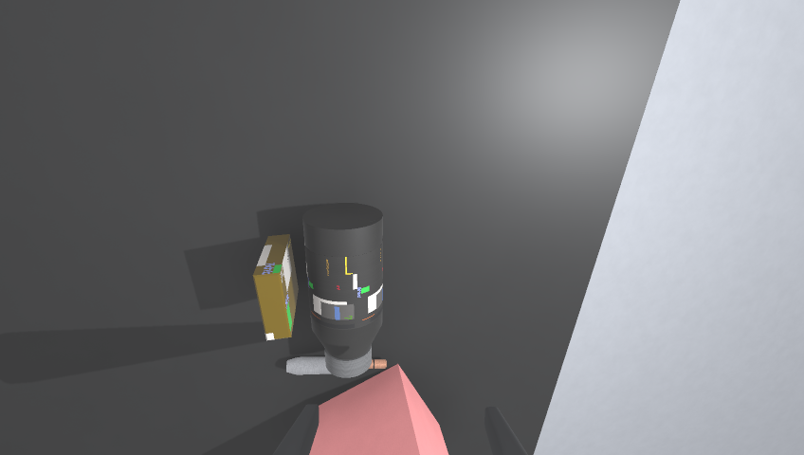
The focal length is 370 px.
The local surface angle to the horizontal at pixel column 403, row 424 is 90 deg.
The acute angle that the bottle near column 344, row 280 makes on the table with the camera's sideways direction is 89 deg.
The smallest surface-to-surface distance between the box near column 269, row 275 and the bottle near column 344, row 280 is 0.3 inches.
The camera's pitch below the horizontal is 66 deg.
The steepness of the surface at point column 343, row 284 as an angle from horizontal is 4 deg.
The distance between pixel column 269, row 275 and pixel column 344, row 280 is 1.5 inches.
